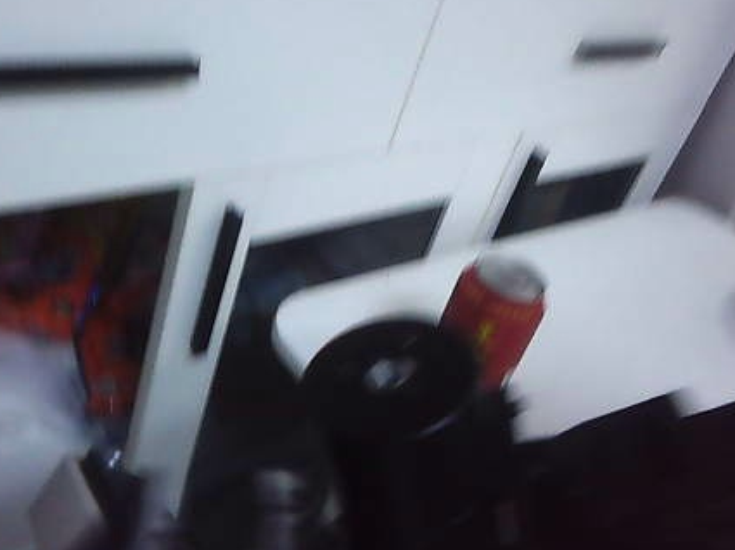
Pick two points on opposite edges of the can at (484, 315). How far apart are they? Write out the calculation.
Physical size ≈ 6.2 cm
Opposite edges: (450, 298), (531, 338)
Size in pixels = √((531 - 450)² + (338 - 298)²) = 90 px
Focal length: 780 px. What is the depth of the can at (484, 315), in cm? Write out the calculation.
Distance = focal length × physical size / size in pixels = 780 × 6.2 / 90 = 53.7 cm
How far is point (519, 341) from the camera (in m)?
0.566
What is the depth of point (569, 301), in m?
0.788
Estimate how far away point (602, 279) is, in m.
0.840
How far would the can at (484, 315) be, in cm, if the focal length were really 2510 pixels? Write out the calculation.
Distance = focal length × physical size / size in pixels = 2510 × 6.2 / 90 = 172.9 cm
